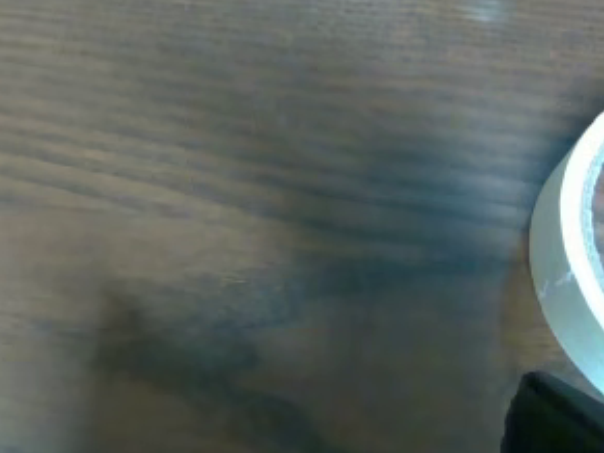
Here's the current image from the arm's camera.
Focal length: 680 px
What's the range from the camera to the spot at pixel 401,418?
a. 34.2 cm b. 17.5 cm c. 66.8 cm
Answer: b
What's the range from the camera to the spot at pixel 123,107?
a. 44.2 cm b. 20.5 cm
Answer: b
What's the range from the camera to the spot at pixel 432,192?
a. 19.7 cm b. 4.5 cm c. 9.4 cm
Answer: a
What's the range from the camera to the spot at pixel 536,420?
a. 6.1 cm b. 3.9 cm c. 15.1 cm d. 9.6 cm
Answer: d
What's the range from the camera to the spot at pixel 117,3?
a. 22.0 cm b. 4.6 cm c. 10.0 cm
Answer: a
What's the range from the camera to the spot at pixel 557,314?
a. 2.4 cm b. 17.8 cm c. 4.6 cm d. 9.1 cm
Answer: b
